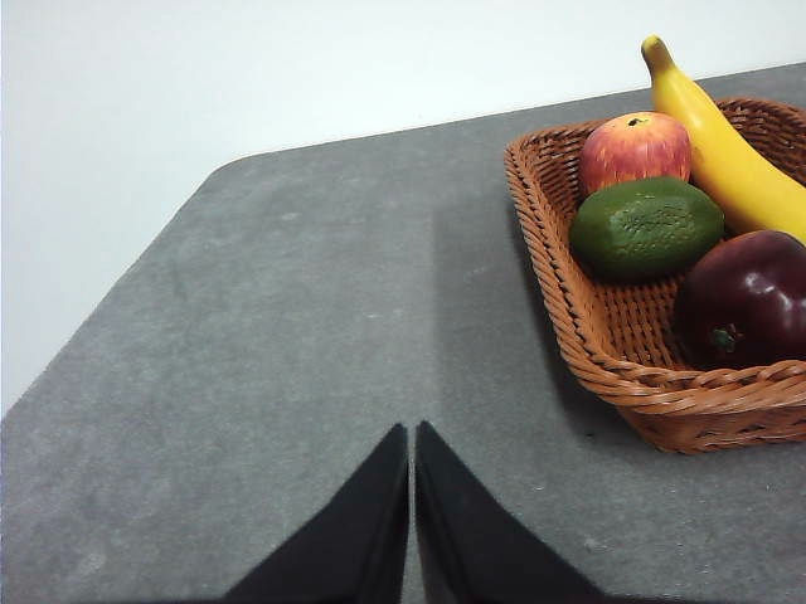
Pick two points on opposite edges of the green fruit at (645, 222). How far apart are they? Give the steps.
Real size ≈ 5.6 cm
Opposite edges: (637, 179), (656, 276)
Size in the image = √((656 - 637)² + (276 - 179)²) = 99 px
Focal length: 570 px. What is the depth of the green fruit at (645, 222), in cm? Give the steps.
Distance = focal length × real size / size in the image = 570 × 5.6 / 99 = 32.2 cm
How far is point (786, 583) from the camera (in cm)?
19.5
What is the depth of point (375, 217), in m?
0.506
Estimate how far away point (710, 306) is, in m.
0.253
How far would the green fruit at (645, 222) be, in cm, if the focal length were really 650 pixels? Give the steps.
Distance = focal length × real size / size in the image = 650 × 5.6 / 99 = 36.8 cm
